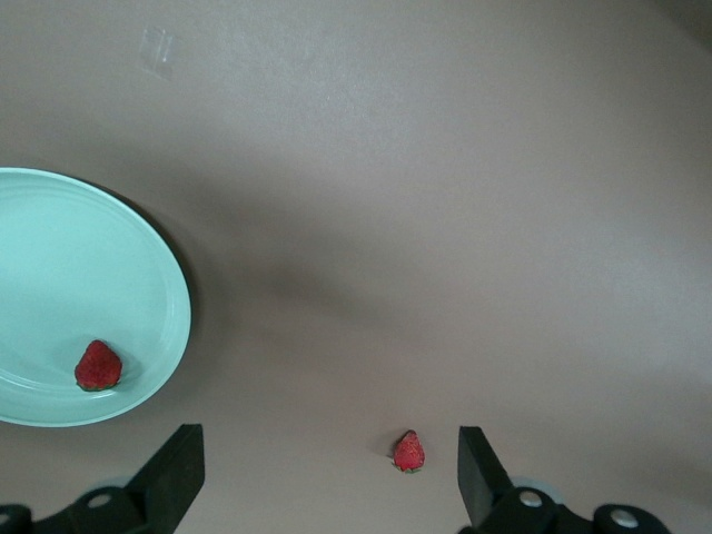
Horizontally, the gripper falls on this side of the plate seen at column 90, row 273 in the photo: right
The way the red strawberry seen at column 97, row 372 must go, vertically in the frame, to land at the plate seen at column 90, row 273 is up.
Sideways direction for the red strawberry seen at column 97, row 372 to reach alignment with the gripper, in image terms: right.
